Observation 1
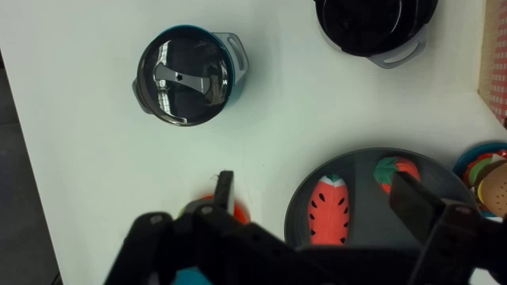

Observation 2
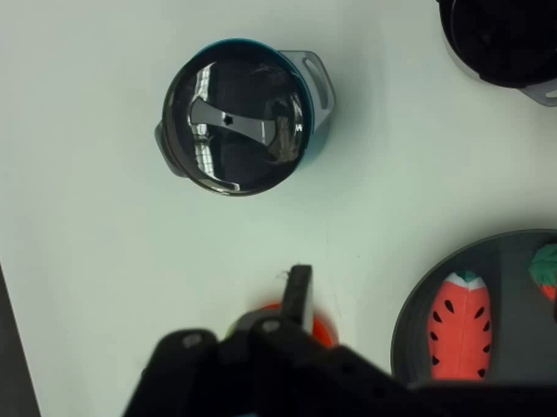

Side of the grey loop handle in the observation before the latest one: right.
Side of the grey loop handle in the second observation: right.
